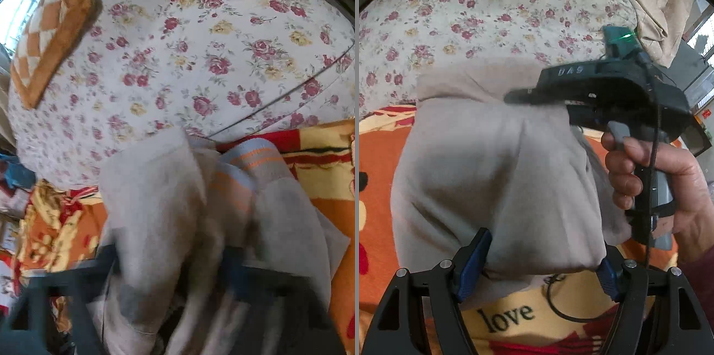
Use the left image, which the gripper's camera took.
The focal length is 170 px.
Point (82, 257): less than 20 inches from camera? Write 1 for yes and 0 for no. 1
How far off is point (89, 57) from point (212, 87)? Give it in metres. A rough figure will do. The distance is about 0.24 metres.
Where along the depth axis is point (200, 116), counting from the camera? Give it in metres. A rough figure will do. Point (200, 116) sits about 0.21 metres away.
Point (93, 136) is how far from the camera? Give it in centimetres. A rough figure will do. 31 centimetres from the camera.
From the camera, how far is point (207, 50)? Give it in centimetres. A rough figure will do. That's 16 centimetres.
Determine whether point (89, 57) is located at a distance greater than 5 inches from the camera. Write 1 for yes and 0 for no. 1
